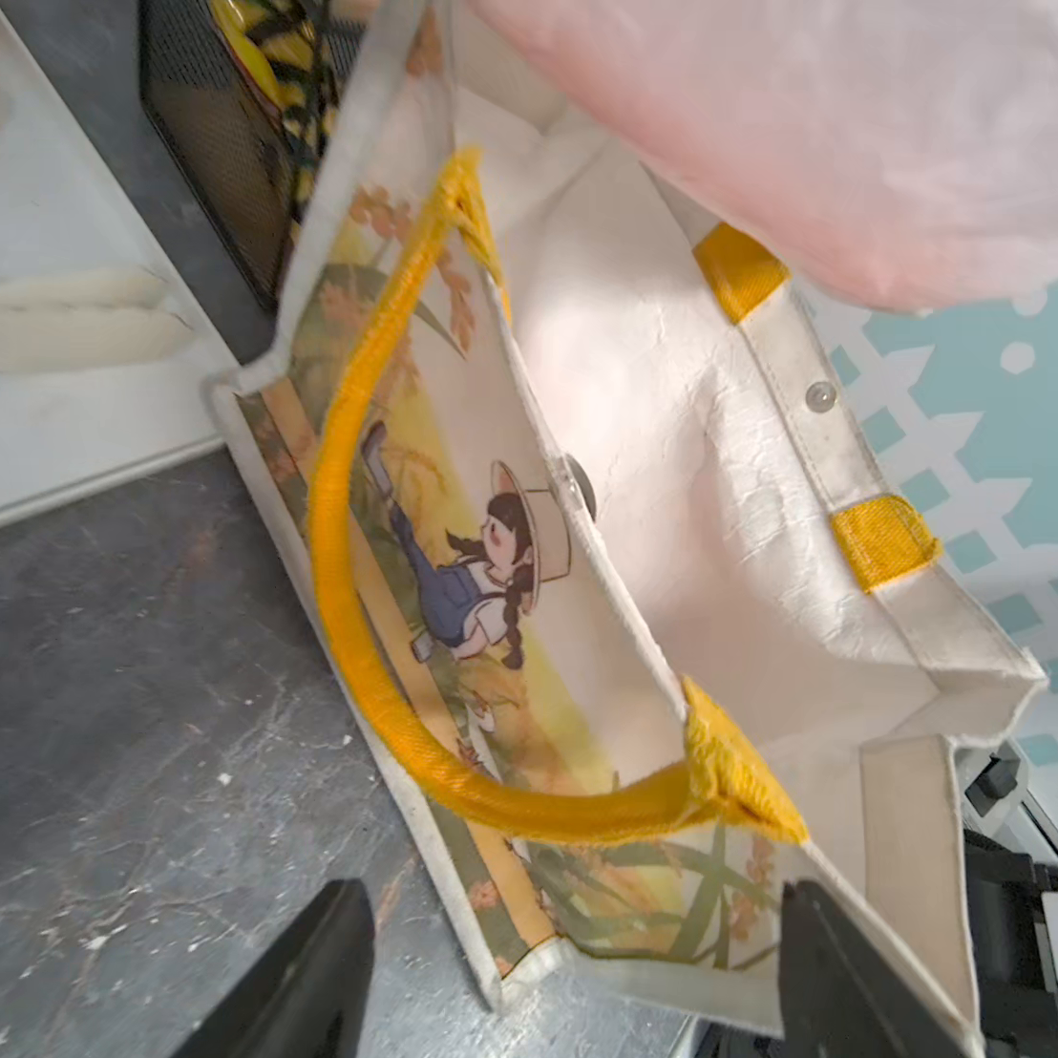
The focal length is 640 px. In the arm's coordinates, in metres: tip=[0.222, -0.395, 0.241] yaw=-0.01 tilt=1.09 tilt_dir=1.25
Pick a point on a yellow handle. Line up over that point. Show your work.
Yellow handle: at (337, 555)
Where the gripper would land: (279, 955)
Error right in the picture ≈ -0.020 m (as if seen from straight overhead; perspective puts the point's pixel right of the landing spot)
Error up in the picture ≈ 0.124 m
Picture right, in the arm's axes = (cos(yaw), sin(yaw)) = (cos(-0.01), sin(-0.01)) = (1.000, -0.010)
Picture up, in the arm's axes = (-sin(yaw), cos(yaw)) = (0.010, 1.000)
Move = error right * picture right + error up * picture up = -0.020 * (1.000, -0.010) + 0.124 * (0.010, 1.000) = (-0.019, 0.124) m
New position = tip + move = (0.222, -0.395) + (-0.019, 0.124) = (0.203, -0.271) m
Length of the move = sqrt((-0.019)^2 + 0.124^2) = 0.125 m
Lined up already (within 0.02 m)? 0.125 >= 0.02, so no
